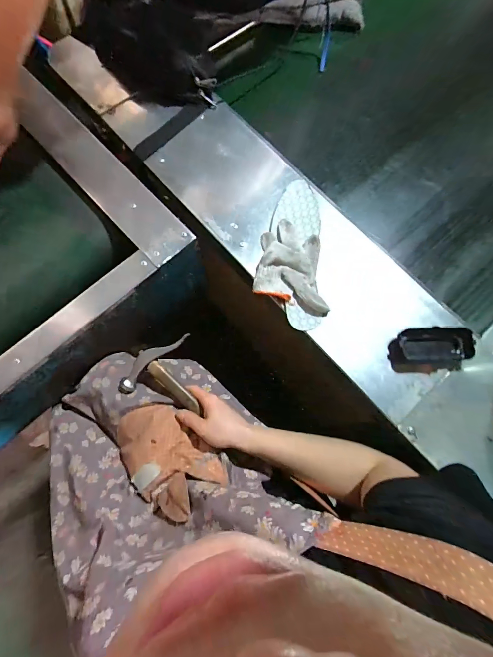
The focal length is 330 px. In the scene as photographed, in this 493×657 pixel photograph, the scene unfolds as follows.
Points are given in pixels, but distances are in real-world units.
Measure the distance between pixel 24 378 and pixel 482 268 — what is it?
2.569ft

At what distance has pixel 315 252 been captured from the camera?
558 mm

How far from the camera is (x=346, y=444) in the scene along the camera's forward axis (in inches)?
18.47

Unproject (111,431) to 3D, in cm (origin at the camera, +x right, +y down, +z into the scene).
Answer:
(-23.9, 18.3, 57.8)

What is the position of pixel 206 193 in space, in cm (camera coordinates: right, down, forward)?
(-7.2, -24.3, 58.7)

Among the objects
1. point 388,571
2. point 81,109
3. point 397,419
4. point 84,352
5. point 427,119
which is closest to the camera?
point 388,571

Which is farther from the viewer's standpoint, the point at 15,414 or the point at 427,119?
the point at 427,119

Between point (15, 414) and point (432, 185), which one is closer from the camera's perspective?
point (15, 414)

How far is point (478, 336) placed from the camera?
0.538 metres

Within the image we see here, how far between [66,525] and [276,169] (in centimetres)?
69.4

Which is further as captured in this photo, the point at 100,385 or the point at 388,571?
the point at 100,385

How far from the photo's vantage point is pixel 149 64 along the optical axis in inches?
26.55

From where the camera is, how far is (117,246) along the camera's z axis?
22.10 inches

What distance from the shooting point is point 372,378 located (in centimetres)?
50.0

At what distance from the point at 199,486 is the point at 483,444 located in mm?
412

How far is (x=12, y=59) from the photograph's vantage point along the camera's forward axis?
44.5 centimetres

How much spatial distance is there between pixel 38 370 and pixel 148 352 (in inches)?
6.54

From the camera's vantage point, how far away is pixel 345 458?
44.2cm

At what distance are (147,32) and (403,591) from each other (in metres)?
0.946

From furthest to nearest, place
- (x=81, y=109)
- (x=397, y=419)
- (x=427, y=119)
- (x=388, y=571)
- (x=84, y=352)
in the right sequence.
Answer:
(x=427, y=119)
(x=81, y=109)
(x=84, y=352)
(x=397, y=419)
(x=388, y=571)

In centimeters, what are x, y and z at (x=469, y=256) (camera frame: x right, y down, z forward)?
(40.8, -13.1, 59.8)

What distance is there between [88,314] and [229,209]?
298 mm

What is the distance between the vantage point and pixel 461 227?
623 millimetres
